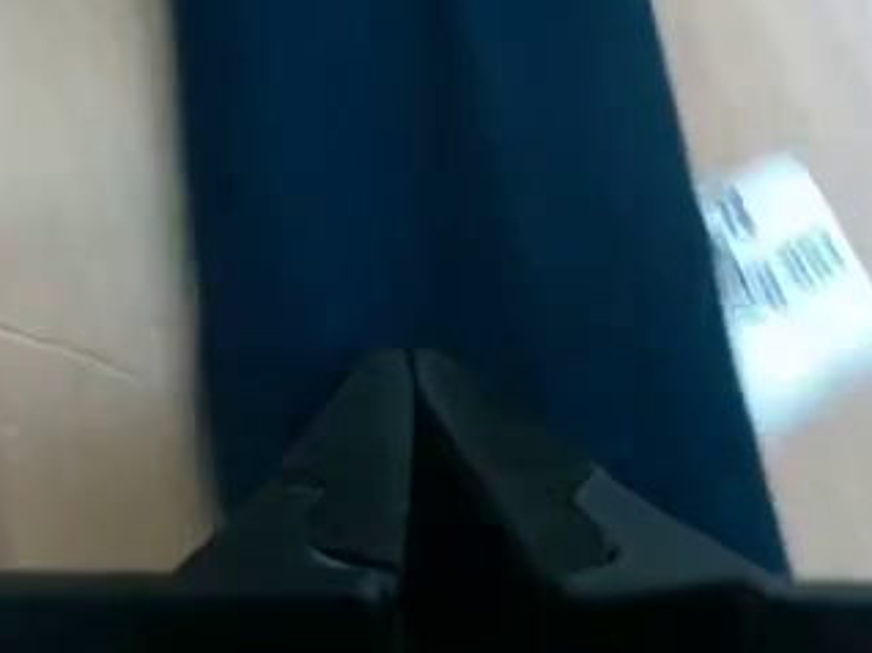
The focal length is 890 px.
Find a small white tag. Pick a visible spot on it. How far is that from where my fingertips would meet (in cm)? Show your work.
Where the fingertips would meet: pixel (418, 382), depth ≈ 10.9 cm
Small white tag: pixel (796, 283), depth ≈ 14.7 cm
Forward = object depth - fingertip depth = 14.7 - 10.9 = 3.8 cm
Right of the fingertips ≈ 6.6 cm
Down from the fingertips ≈ -1.0 cm
Straight-line distance = sqrt(forward^2 + right^2 + down^2) = sqrt(3.8^2 + 6.6^2 + (-1.0)^2) = 7.7 cm
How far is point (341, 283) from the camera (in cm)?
11.8
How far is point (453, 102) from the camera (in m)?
0.128
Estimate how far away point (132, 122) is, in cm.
12.1
